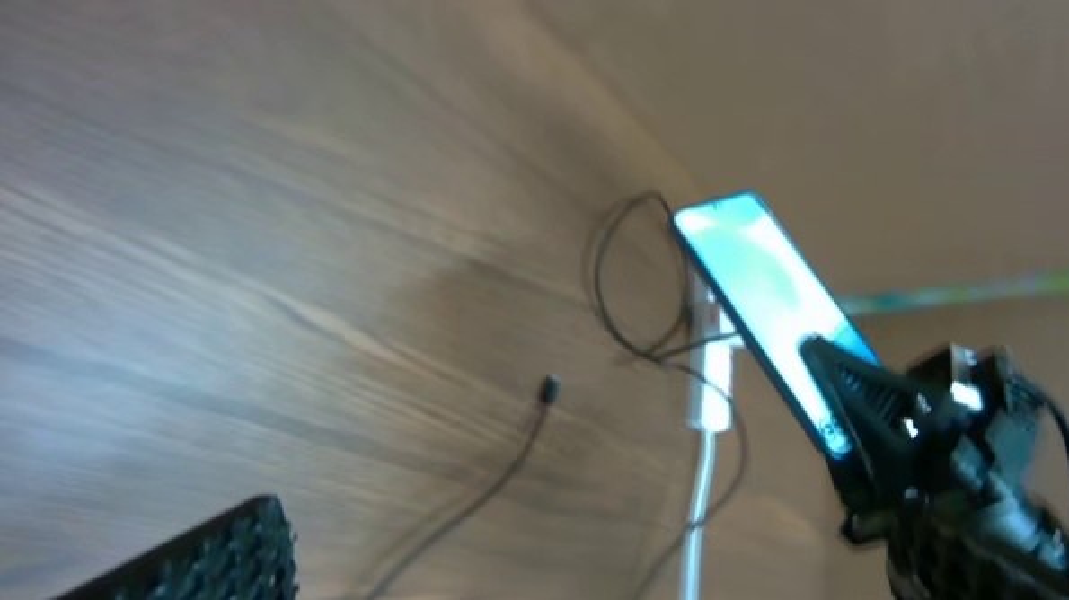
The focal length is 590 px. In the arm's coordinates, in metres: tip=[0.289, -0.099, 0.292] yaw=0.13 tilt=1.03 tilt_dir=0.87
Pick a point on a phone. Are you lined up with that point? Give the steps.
Phone: at (780, 306)
Spot straight below the gripper: (92, 451)
Offset right in the image: about 0.243 m
Offset up in the image: about 0.082 m
Image right, in the arm's axes = (cos(yaw), sin(yaw)) = (cos(0.13), sin(0.13)) = (0.992, 0.130)
Image up, in the arm's axes = (-sin(yaw), cos(yaw)) = (-0.130, 0.992)
Move = offset right * image right + offset up * image up = 0.243 * (0.992, 0.130) + 0.082 * (-0.130, 0.992) = (0.230, 0.113) m
Goal = tip + move = (0.289, -0.099) + (0.230, 0.113) = (0.519, 0.014) m
Distance to move = sqrt(0.230^2 + 0.113^2) = 0.256 m
Lined up (within 0.02 m)? 0.256 >= 0.02, so no
